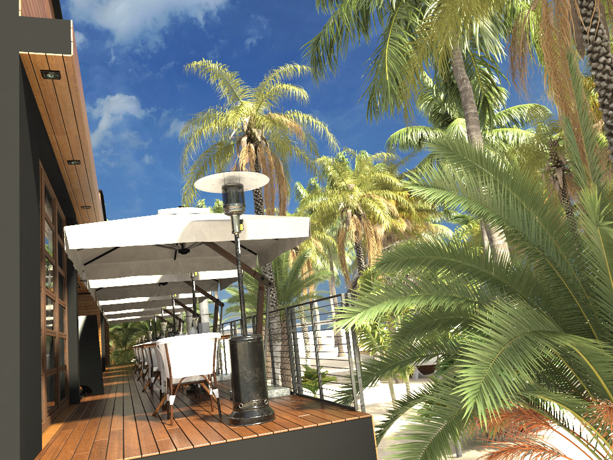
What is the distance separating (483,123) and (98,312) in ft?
50.9

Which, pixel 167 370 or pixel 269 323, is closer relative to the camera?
pixel 167 370

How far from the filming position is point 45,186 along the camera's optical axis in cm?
634

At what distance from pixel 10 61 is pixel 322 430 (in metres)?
3.65

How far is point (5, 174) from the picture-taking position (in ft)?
12.4

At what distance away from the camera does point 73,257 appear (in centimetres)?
579

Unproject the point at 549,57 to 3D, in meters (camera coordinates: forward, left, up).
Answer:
(6.79, -3.11, 2.07)

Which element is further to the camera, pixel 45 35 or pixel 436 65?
pixel 436 65

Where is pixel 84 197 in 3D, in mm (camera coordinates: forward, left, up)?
(7906, 3313, 326)

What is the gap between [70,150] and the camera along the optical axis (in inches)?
237

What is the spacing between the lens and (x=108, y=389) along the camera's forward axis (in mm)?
10091

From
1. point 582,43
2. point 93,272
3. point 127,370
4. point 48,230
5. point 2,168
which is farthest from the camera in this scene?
point 127,370

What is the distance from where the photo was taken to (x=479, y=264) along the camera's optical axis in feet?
18.1

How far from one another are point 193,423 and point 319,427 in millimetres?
1364

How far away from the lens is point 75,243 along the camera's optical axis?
4.85 m

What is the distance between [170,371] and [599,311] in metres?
4.00

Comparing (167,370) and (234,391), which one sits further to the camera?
(167,370)

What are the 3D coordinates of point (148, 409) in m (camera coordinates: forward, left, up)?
(6.25, 1.86, -2.23)

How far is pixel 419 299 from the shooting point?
14.9ft

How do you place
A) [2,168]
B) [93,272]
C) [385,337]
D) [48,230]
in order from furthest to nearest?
[385,337]
[93,272]
[48,230]
[2,168]

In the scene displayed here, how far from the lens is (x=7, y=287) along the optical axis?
362cm

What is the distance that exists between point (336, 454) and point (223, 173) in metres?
2.51

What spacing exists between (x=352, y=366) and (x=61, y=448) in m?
2.46
